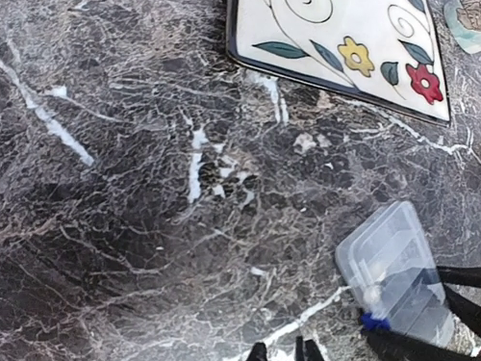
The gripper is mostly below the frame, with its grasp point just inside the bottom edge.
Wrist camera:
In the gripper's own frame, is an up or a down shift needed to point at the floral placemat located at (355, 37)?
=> up
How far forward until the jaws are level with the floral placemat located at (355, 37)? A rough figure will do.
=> roughly 8 inches
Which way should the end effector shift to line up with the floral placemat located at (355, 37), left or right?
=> right
